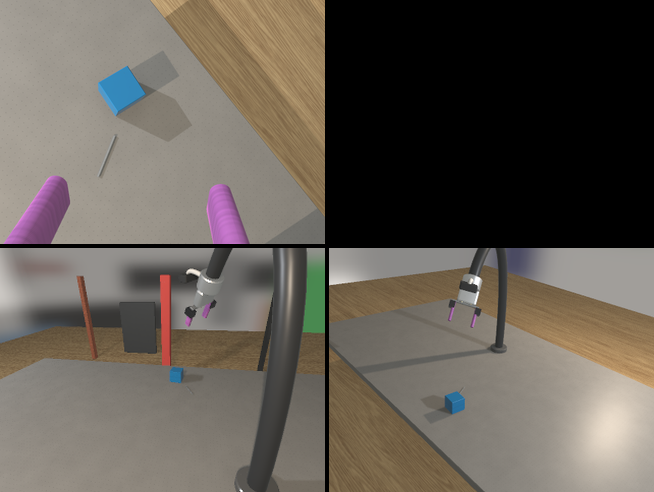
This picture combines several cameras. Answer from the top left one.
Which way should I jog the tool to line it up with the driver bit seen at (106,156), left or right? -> I'm going with left.
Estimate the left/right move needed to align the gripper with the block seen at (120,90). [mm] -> 55 mm left, approximately.
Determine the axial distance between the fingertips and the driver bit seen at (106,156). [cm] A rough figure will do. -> About 25 cm along the axis.
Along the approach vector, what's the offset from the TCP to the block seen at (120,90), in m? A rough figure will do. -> 0.26 m from the fingertips.
